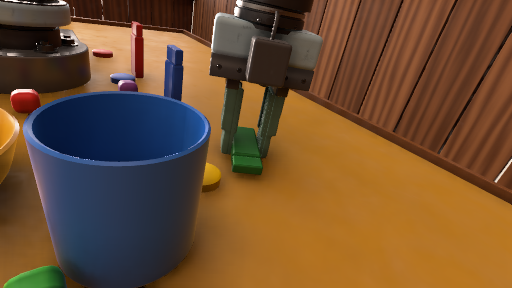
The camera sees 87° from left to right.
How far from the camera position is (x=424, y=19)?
98.6 centimetres

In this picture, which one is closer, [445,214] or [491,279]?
[491,279]

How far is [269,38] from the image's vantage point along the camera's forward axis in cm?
22.6

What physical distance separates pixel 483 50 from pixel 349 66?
1.600 ft

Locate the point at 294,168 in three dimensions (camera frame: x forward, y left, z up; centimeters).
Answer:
(30.1, -4.3, -2.7)

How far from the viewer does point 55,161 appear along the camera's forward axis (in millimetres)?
106

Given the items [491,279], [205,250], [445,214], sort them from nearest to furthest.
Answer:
[205,250] → [491,279] → [445,214]

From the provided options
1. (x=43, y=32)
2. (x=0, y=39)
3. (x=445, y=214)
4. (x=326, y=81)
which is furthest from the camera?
(x=326, y=81)

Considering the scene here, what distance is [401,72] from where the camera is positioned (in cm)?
107.4

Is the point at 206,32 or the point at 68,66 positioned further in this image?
the point at 206,32

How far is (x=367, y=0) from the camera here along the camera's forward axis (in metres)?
1.14

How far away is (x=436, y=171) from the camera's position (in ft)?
1.20

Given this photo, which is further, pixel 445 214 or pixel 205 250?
pixel 445 214

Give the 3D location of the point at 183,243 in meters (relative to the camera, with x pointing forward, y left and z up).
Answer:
(0.160, 0.043, -0.059)

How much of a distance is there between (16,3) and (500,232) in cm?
56.8

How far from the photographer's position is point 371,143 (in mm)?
408

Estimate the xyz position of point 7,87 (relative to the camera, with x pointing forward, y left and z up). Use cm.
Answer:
(31.9, 29.2, 6.6)

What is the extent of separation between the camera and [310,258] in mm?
195

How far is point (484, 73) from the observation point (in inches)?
34.58

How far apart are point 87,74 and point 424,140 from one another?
43.54 inches

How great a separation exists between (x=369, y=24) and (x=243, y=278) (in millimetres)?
1243

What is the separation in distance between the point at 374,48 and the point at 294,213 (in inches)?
44.27

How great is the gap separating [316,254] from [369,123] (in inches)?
12.57
